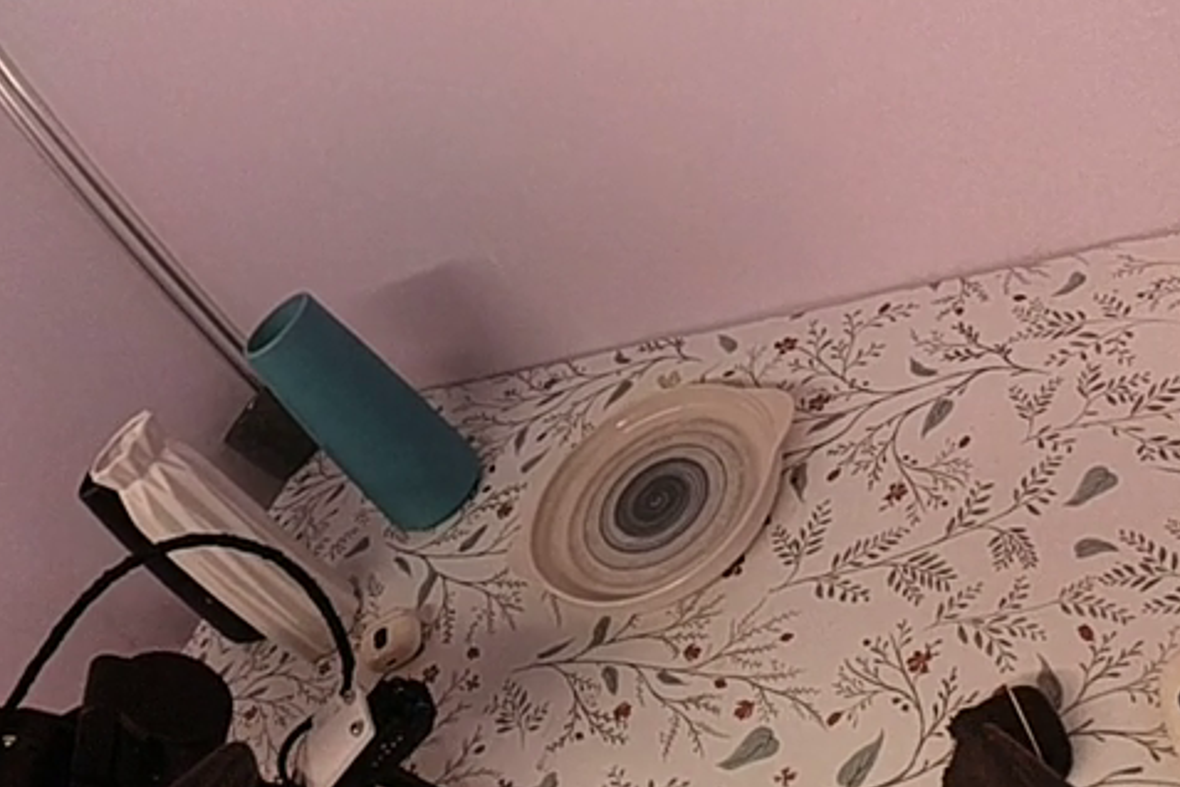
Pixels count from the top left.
From one end to the other, the teal vase is roughly 22 centimetres.
The width of the teal vase is 8 centimetres.
